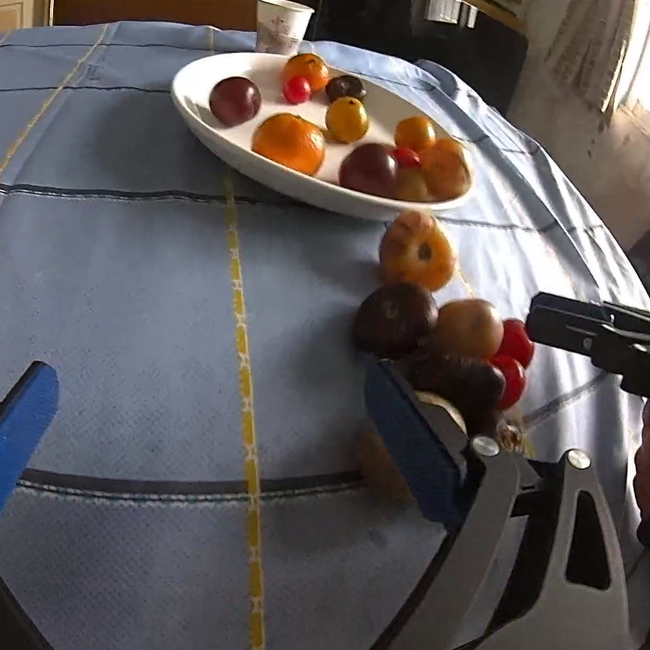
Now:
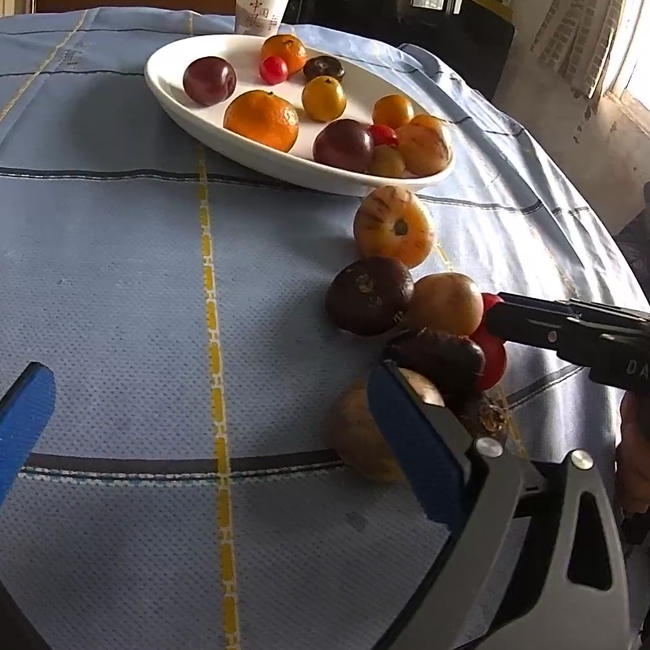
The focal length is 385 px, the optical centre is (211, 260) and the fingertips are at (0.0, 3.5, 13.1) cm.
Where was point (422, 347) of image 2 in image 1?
[445, 372]
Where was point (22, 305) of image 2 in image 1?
[50, 328]
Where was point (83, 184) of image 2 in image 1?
[110, 203]
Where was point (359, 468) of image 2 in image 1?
[381, 488]
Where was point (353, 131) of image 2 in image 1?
[378, 156]
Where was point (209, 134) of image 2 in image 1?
[236, 156]
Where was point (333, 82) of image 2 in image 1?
[356, 103]
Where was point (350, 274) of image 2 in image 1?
[376, 300]
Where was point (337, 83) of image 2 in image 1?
[359, 104]
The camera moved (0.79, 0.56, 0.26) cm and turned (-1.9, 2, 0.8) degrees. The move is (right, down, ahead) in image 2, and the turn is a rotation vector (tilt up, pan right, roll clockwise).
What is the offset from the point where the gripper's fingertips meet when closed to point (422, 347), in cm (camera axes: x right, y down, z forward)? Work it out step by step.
Match in image 1: (445, 372)
Lens distortion: too large to triangulate
Estimated depth ≈ 13.8 cm
Right of the camera ≈ 8.7 cm
Down from the camera ≈ 3.6 cm
Offset = (right, down, depth) − fingertips = (8.7, 3.6, 13.8) − (0.0, 3.5, 13.1) = (8.7, 0.1, 0.7) cm
Between the fingers? no
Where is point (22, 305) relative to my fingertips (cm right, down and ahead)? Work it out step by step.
Match in image 1: (50, 328)
Lens distortion: too large to triangulate
Estimated depth ≈ 15.8 cm
Right of the camera ≈ -8.5 cm
Down from the camera ≈ 2.0 cm
Offset = (right, down, depth) − fingertips = (-8.5, 2.0, 15.8) − (0.0, 3.5, 13.1) = (-8.5, -1.5, 2.7) cm
Between the fingers? no
